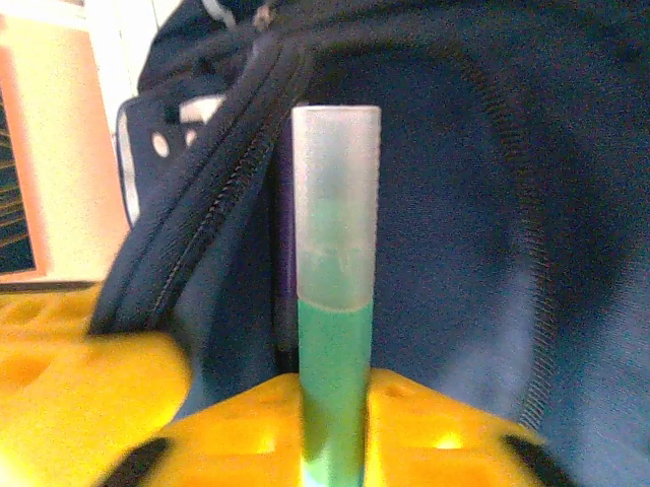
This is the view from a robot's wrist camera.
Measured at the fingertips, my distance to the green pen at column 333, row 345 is 18 mm.
